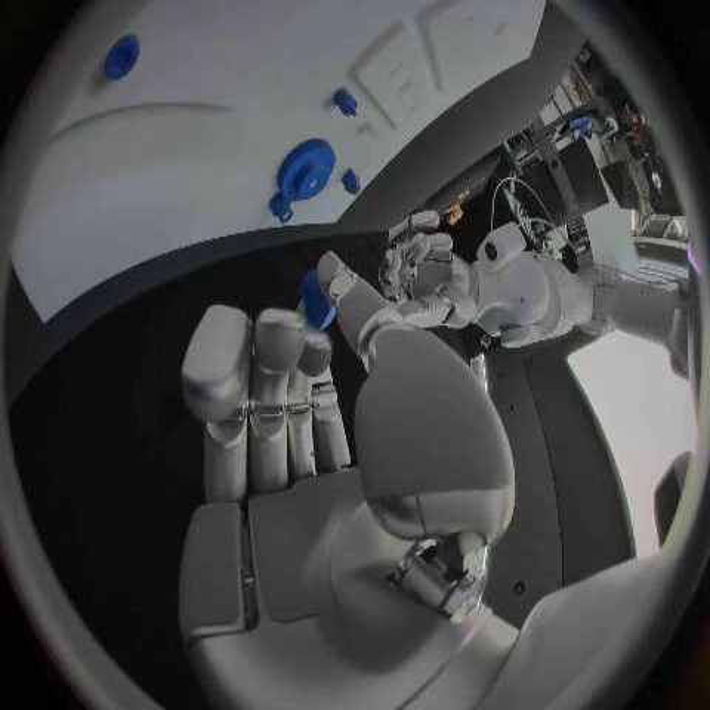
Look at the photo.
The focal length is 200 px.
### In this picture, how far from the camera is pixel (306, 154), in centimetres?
About 14.1 centimetres.

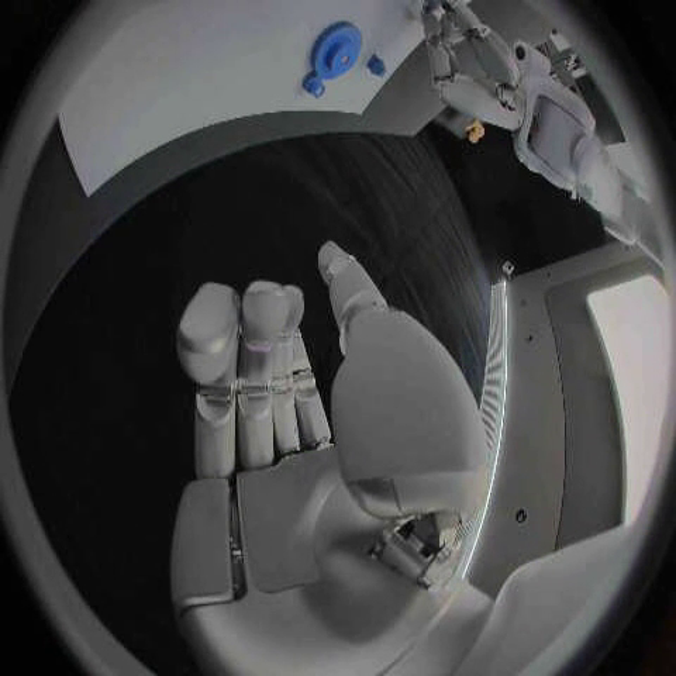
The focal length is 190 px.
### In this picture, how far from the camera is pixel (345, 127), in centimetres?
About 29.0 centimetres.

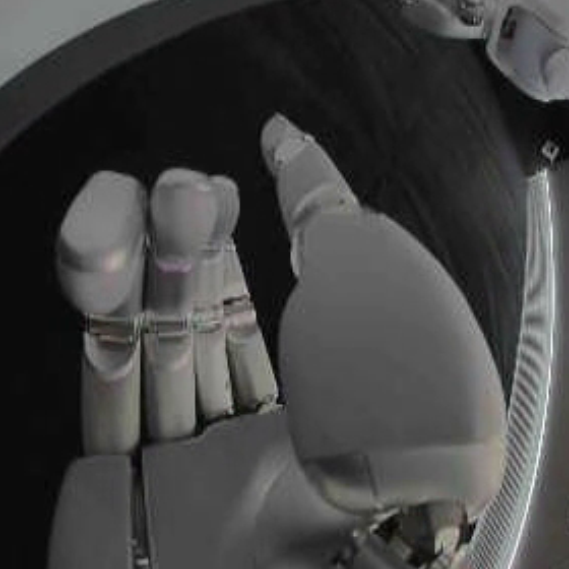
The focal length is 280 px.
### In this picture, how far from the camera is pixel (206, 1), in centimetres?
About 18.2 centimetres.

